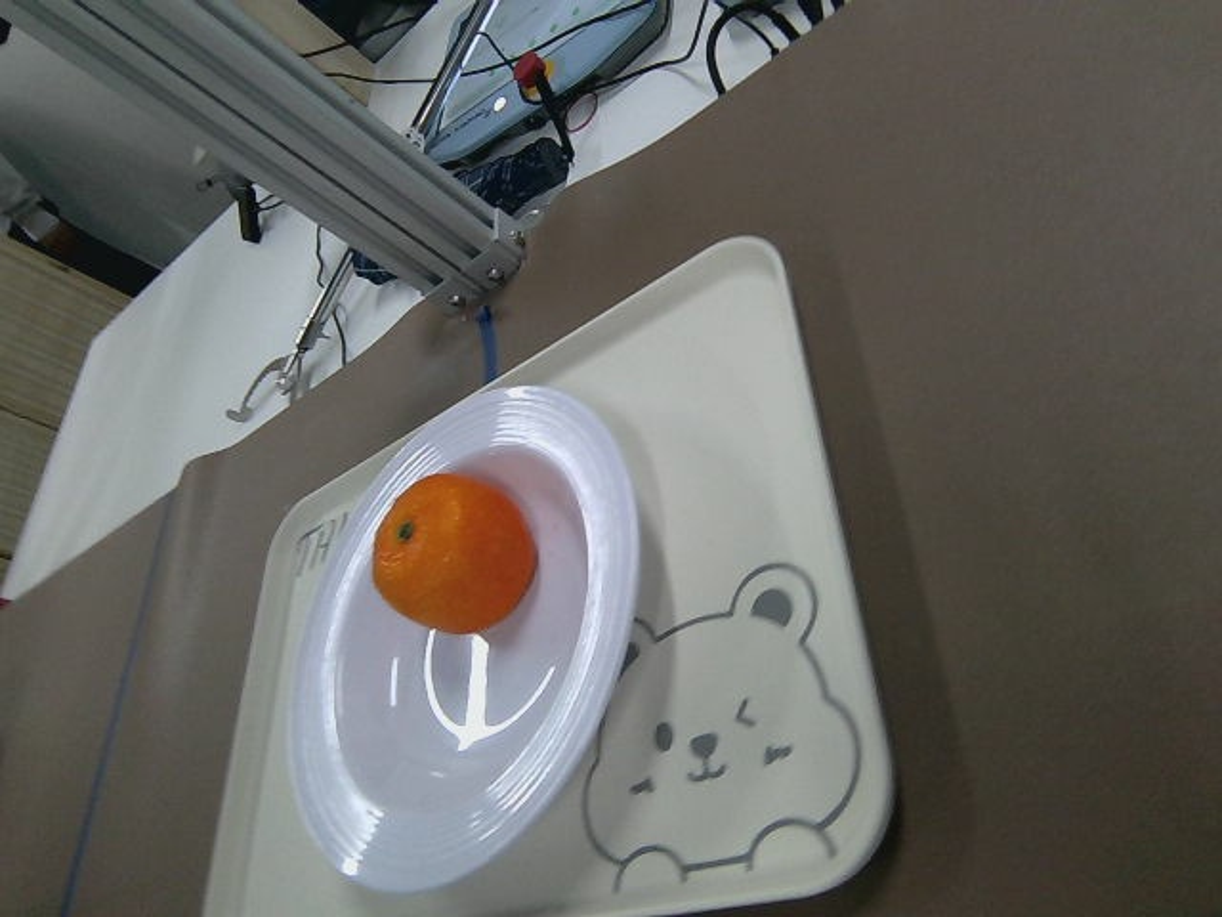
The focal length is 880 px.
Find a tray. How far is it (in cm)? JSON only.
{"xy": [732, 784], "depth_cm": 30.3}
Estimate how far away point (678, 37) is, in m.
0.697
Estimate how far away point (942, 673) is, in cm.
27.4
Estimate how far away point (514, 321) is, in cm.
50.7
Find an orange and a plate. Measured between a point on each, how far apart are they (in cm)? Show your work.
Orange: at (455, 554), depth ≈ 37.9 cm
Plate: at (434, 740), depth ≈ 41.4 cm
Difference in the image plane ≈ 9.2 cm
Depth difference = 41.4 − 37.9 = 3.5 cm
Total distance = √(difference in the image plane² + depth difference²) = √(9.2² + 3.5²) = 9.8 cm
